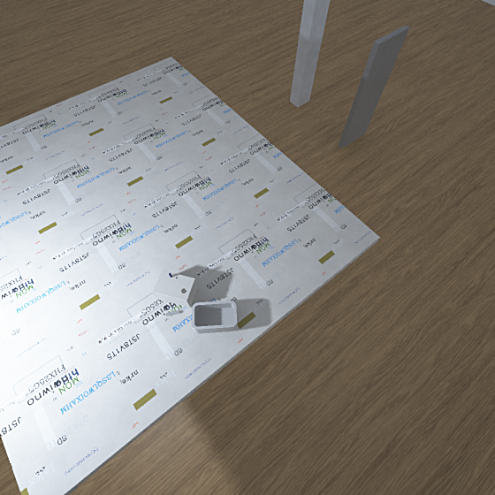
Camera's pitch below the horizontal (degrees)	61
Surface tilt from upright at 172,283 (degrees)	89
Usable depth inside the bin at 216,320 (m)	0.034
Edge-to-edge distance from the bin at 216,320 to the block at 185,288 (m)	0.015
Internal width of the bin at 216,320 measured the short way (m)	0.050
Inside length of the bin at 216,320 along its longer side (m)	0.090
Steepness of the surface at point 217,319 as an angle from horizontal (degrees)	0
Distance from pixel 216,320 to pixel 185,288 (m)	0.105
